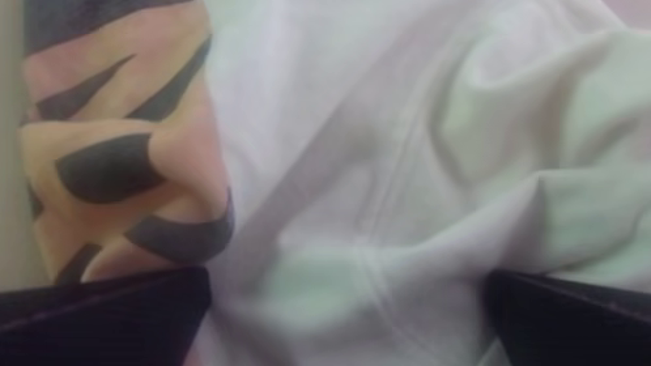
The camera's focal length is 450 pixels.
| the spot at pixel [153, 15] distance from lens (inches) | 4.2 |
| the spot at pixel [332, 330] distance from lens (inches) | 3.8 |
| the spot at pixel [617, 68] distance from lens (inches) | 4.2 |
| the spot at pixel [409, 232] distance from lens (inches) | 4.1 |
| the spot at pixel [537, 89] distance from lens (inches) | 4.2 |
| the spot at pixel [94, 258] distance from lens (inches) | 3.6 |
